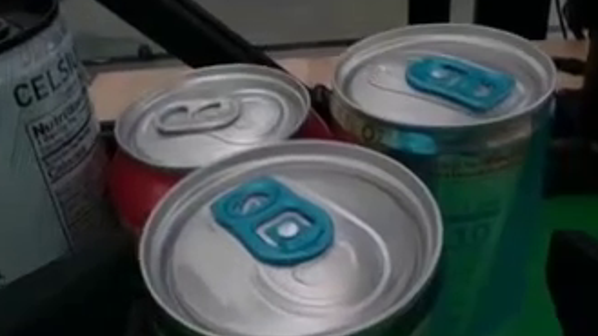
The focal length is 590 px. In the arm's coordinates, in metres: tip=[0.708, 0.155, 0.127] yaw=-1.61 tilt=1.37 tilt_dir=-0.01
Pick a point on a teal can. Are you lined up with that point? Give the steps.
Teal can: at (442, 86)
Where the gripper would land, going straight down: (331, 253)
Error right in the image ≈ 0.029 m
Error up in the image ≈ 0.040 m
Image right, in the arm's axes = (cos(yaw), sin(yaw)) = (cos(-1.61), sin(-1.61)) = (-0.039, -0.999)
Image up, in the arm's axes = (-sin(yaw), cos(yaw)) = (0.999, -0.039)
Move = error right · image right + error up · image up = 0.029 · (-0.039, -0.999) + 0.040 · (0.999, -0.039) = (0.039, -0.031) m
Goal = tip + move = (0.708, 0.155) + (0.039, -0.031) = (0.747, 0.124) m
Distance to move = √(0.039² + (-0.031)²) = 0.050 m
Lined up (within 0.02 m)? 0.050 ≥ 0.02, so no
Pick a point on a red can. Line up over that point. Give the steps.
Red can: at (233, 108)
Where the gripper would land, going straight down: (331, 253)
Error right in the image ≈ -0.022 m
Error up in the image ≈ 0.060 m
Image right, in the arm's axes = (cos(yaw), sin(yaw)) = (cos(-1.61), sin(-1.61)) = (-0.039, -0.999)
Image up, in the arm's axes = (-sin(yaw), cos(yaw)) = (0.999, -0.039)
Move = error right · image right + error up · image up = -0.022 · (-0.039, -0.999) + 0.060 · (0.999, -0.039) = (0.061, 0.020) m
Goal = tip + move = (0.708, 0.155) + (0.061, 0.020) = (0.769, 0.175) m
Distance to move = √(0.061² + 0.020²) = 0.064 m
Already lined up (within 0.02 m)? 0.064 ≥ 0.02, so no
